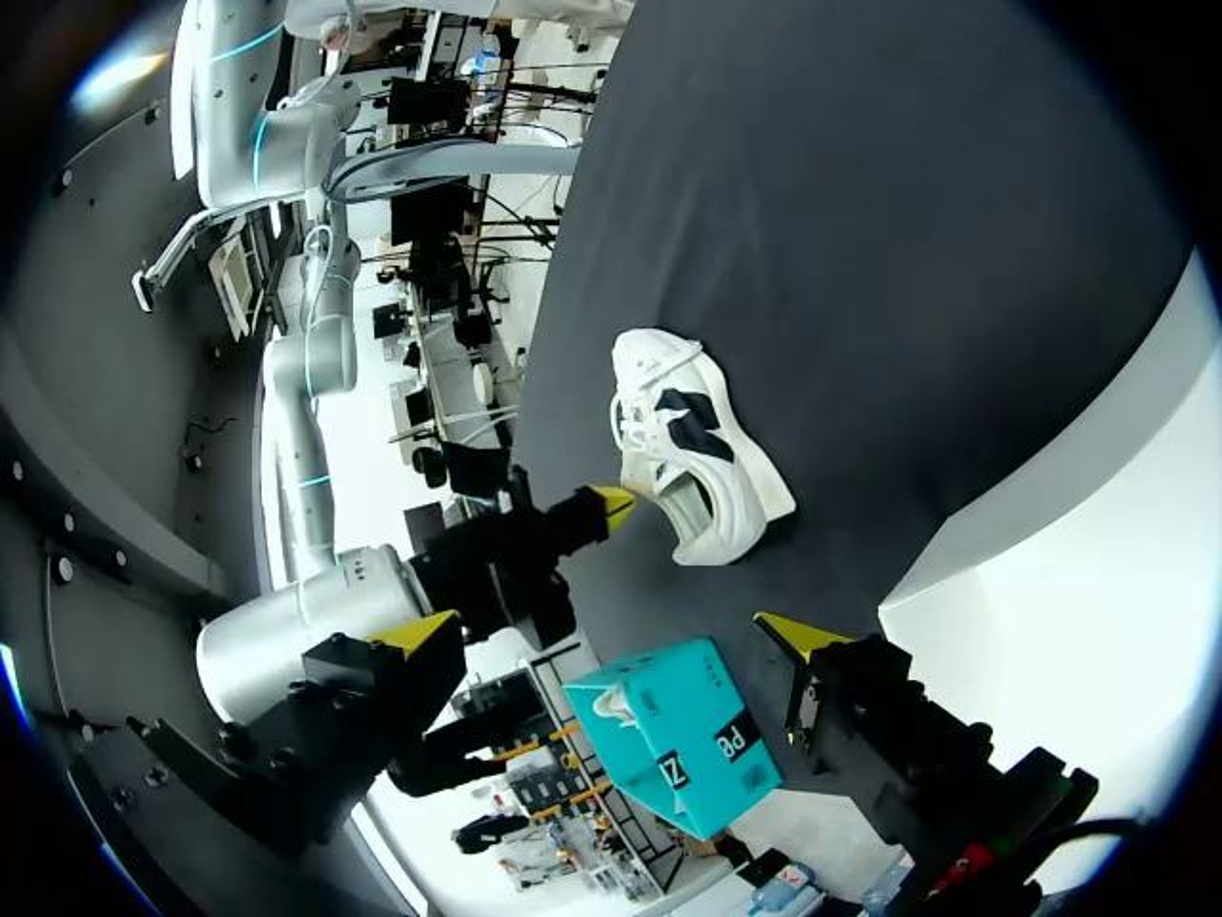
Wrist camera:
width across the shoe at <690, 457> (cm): 13.0
